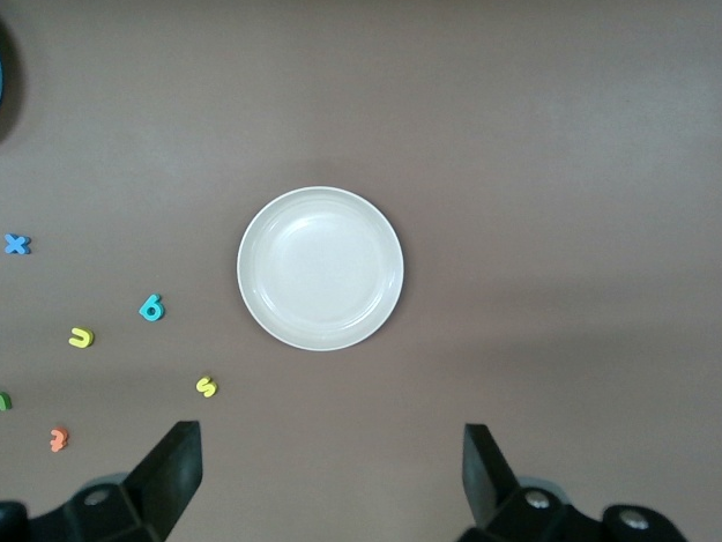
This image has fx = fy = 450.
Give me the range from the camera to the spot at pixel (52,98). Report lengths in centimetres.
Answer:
54 cm
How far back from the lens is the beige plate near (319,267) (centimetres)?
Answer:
55 cm
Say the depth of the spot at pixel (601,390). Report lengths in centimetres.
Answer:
58 cm
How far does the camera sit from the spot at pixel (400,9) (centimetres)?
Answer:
51 cm
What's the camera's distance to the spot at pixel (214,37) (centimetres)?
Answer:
52 cm
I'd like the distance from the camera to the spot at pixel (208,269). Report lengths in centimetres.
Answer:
56 cm
